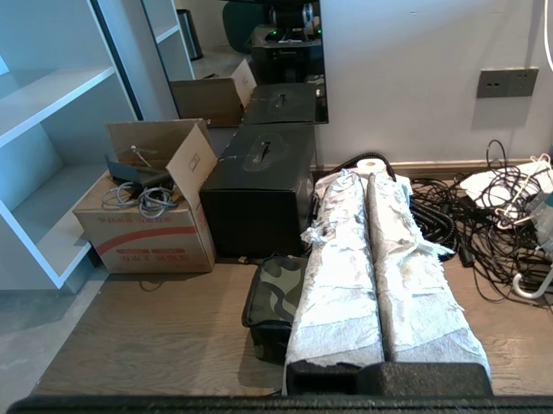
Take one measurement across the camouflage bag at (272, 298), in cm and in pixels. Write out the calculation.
Real size ≈ 22.9 cm
Edge pixels: (258, 358), (283, 257)
Size in pixels = √((283 − 258)² + (358 − 257)²) = 104 px
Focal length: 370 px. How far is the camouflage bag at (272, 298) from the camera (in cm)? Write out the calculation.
Distance = focal length × real size / size in pixels = 370 × 22.9 / 104 = 81.5 cm
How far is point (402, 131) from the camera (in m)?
1.26
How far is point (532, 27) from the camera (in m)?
1.05
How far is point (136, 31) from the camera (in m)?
1.07
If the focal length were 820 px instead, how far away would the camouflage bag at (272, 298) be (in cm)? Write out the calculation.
Distance = focal length × real size / size in pixels = 820 × 22.9 / 104 = 180.6 cm
